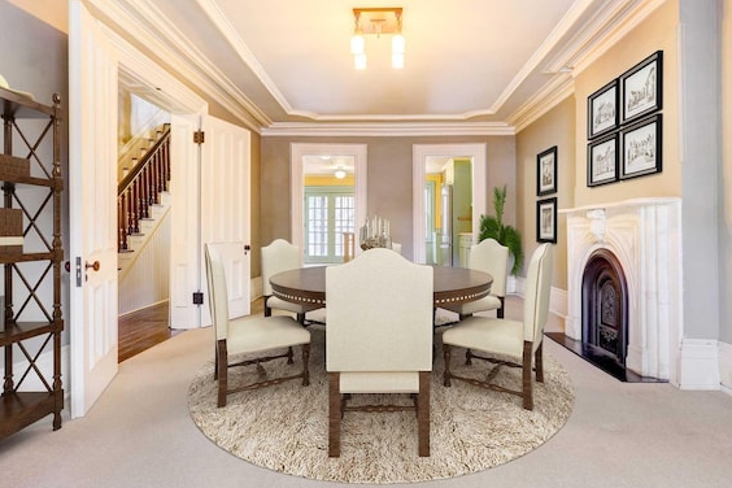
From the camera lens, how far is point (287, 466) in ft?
5.54

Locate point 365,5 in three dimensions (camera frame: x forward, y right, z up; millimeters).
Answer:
(2772, 1, 1743)

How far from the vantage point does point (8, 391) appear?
6.80ft

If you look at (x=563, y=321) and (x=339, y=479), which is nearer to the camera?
(x=339, y=479)

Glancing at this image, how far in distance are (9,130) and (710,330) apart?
13.5ft

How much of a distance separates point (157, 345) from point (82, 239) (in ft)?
5.48

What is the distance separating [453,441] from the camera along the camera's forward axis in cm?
184

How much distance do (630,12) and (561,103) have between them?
1741 millimetres

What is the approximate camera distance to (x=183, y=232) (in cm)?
409

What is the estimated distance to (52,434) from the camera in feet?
6.61

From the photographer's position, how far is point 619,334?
2.88m

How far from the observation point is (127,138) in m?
6.84

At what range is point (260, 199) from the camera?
5992 mm

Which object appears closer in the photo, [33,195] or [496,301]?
[33,195]

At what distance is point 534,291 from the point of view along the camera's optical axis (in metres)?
2.14

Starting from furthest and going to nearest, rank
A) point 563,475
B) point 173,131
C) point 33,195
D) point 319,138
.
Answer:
point 319,138
point 173,131
point 33,195
point 563,475

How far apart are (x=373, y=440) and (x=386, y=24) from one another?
2.85 m

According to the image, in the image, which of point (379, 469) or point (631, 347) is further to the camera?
point (631, 347)

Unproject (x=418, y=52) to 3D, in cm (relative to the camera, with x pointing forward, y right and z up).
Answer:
(348, 49, 177)

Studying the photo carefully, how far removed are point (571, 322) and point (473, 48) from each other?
267 centimetres

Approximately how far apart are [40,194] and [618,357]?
4022mm

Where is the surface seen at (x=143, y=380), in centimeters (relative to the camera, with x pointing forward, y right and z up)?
(270, -150, -92)

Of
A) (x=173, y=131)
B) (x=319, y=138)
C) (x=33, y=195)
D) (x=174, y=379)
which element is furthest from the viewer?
(x=319, y=138)
